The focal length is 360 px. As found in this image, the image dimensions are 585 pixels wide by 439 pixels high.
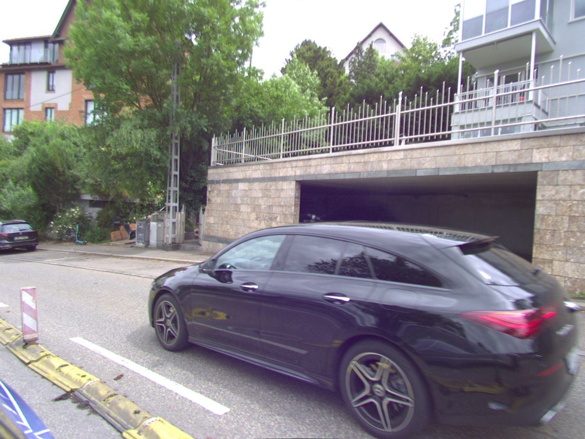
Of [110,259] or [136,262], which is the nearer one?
[136,262]

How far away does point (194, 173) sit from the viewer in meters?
16.9

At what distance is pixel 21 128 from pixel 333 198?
75.4ft

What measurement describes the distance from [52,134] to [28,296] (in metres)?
20.0

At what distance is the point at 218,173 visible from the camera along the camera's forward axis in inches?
559

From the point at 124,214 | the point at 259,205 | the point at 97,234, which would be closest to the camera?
the point at 259,205

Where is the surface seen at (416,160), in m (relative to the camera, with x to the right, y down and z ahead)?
(2.80, -1.29, 8.16)

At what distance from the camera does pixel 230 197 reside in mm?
13595

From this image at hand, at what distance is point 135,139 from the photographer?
15.2 m

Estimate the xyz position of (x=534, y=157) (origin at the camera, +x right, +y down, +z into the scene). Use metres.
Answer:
(4.32, -1.08, 6.38)

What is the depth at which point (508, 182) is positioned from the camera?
362 inches

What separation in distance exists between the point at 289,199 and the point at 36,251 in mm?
14184

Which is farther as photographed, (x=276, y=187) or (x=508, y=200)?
(x=508, y=200)

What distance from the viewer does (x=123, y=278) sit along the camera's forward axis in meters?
9.62

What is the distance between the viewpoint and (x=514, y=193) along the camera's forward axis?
13459mm

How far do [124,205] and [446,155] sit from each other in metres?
18.9

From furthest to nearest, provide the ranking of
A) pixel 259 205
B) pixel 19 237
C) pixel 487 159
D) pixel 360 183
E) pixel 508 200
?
1. pixel 19 237
2. pixel 508 200
3. pixel 259 205
4. pixel 360 183
5. pixel 487 159

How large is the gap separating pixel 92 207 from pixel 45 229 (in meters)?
3.51

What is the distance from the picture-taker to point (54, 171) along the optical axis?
19633 mm

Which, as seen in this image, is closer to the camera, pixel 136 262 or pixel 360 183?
pixel 360 183

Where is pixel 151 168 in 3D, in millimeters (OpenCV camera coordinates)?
(-5639, -1989, 14810)

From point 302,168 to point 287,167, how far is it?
67 centimetres

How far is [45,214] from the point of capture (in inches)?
834
